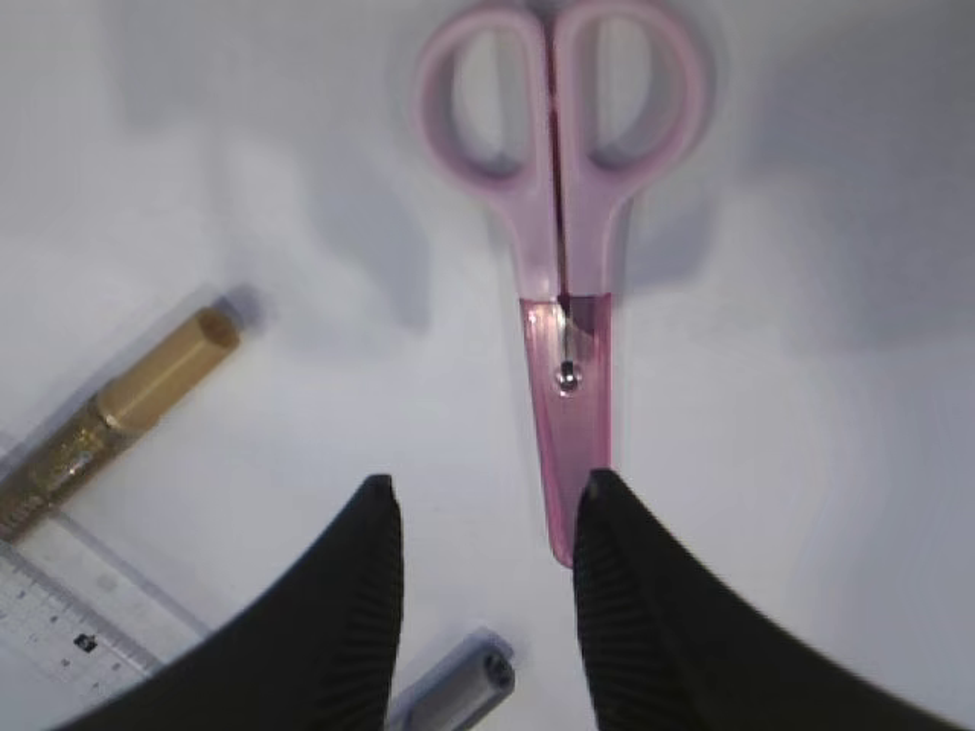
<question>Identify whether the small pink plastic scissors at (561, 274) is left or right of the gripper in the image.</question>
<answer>right</answer>
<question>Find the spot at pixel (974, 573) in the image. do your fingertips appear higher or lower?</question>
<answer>higher</answer>
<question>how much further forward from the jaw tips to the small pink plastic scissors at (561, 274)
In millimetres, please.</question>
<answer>about 42 mm</answer>
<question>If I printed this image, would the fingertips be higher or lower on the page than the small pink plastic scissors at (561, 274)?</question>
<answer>lower</answer>
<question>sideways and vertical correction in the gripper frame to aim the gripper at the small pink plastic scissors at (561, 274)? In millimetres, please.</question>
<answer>right 17 mm, up 22 mm</answer>
